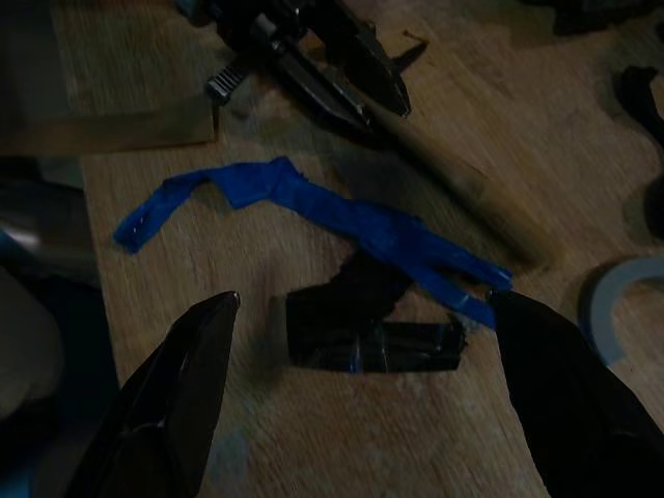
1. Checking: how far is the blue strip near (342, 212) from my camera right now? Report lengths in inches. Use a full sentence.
The blue strip near (342, 212) appears at a camera distance of 8 in.
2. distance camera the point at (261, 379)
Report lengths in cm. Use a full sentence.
Looking through the camera, the point at (261, 379) is about 19 cm away.
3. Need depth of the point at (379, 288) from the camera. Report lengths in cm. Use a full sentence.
From where the picture was taken, the point at (379, 288) is about 20 cm away.
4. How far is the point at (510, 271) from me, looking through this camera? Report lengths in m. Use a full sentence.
Along the camera's viewing axis, the point at (510, 271) is 0.20 m out.
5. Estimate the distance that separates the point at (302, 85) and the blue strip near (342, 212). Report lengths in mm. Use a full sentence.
Measured point to point, the point at (302, 85) and the blue strip near (342, 212) are 71 mm apart.
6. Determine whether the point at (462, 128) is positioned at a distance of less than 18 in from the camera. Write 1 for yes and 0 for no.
1
